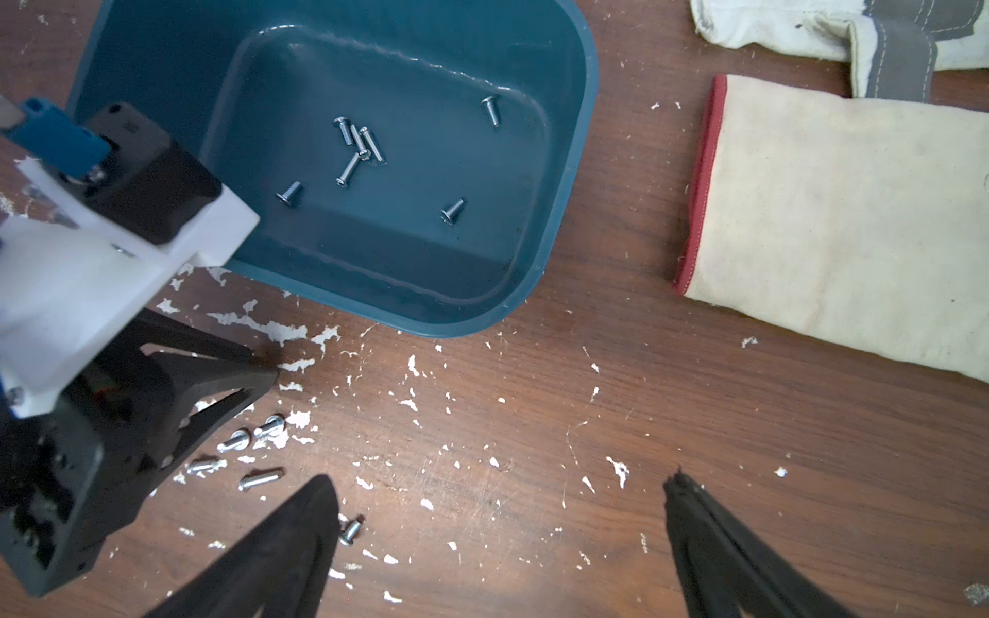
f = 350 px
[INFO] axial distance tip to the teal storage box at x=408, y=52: 21 cm
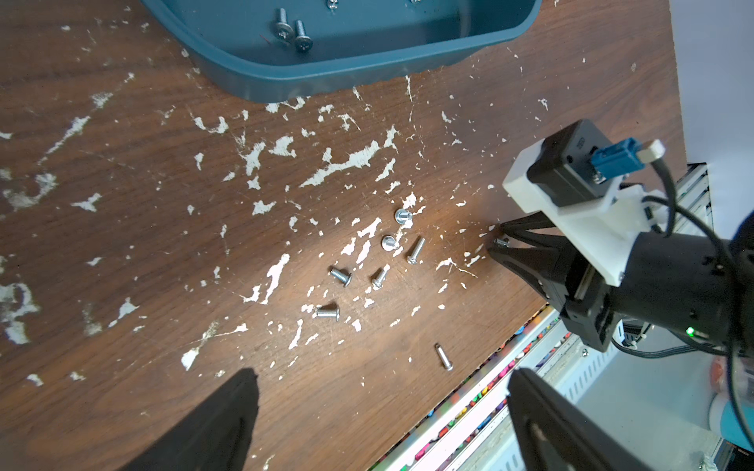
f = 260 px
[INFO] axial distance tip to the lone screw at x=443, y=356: 10 cm
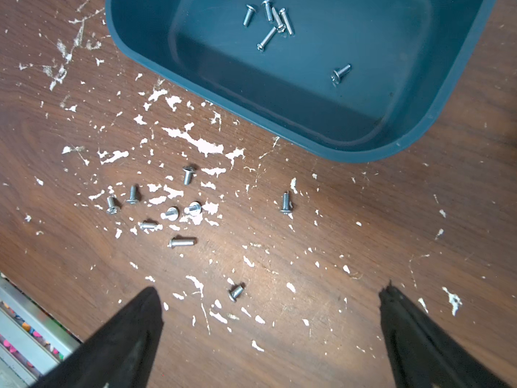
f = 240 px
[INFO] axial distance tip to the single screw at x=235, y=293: 8 cm
